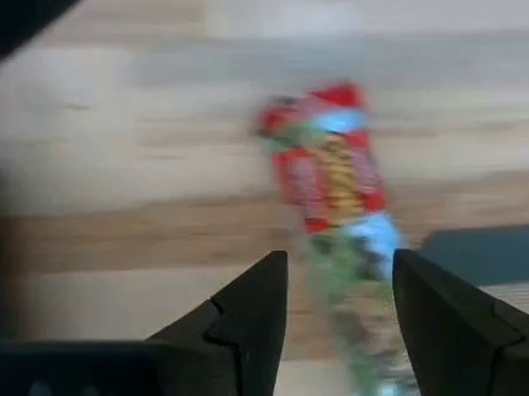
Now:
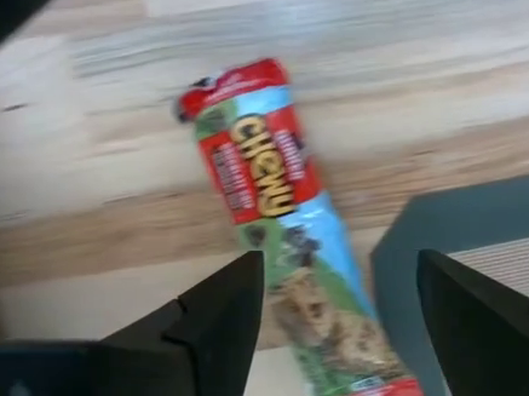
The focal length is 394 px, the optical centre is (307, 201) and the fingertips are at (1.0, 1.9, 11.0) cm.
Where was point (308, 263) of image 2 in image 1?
[369, 276]
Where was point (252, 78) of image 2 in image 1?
[331, 101]
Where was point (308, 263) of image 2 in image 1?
[369, 276]
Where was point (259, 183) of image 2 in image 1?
[333, 196]
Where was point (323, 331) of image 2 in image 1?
[383, 341]
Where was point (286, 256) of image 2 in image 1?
[350, 266]
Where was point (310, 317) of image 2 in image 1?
[370, 328]
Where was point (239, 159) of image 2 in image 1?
[316, 172]
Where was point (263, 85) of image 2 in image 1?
[344, 108]
